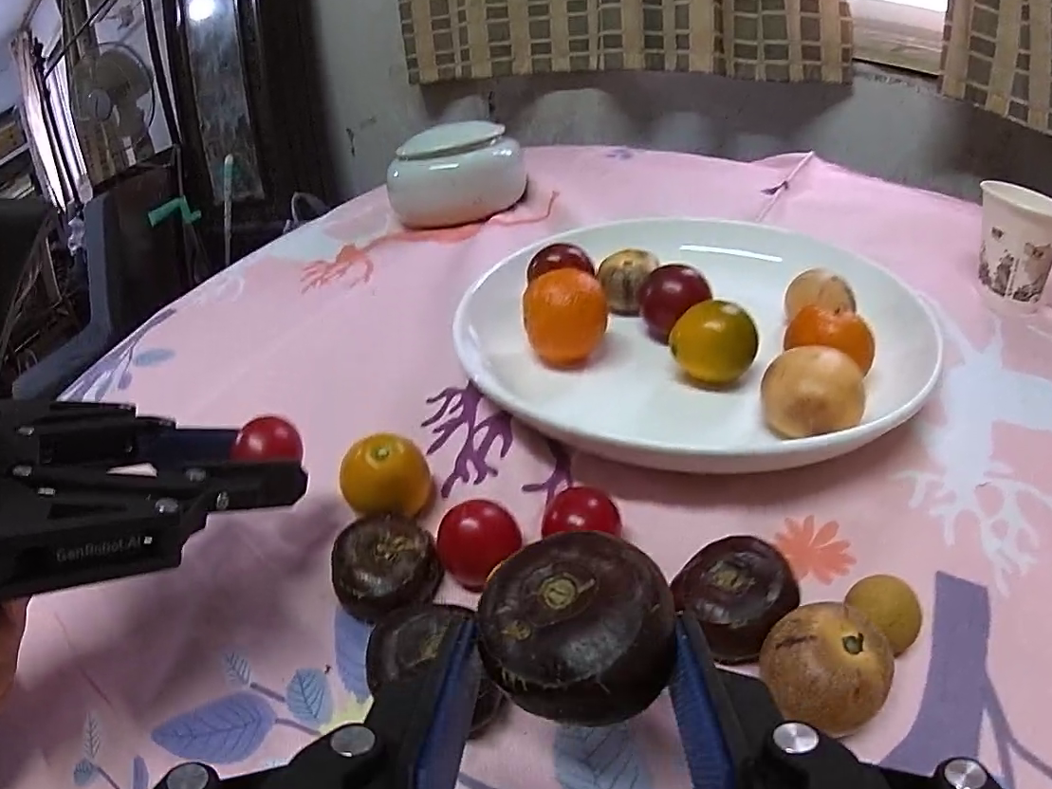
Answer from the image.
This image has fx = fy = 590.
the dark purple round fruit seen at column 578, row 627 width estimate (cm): 3.9
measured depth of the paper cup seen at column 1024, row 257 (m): 0.286
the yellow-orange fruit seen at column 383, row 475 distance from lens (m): 0.212
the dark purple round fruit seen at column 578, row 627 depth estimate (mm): 103
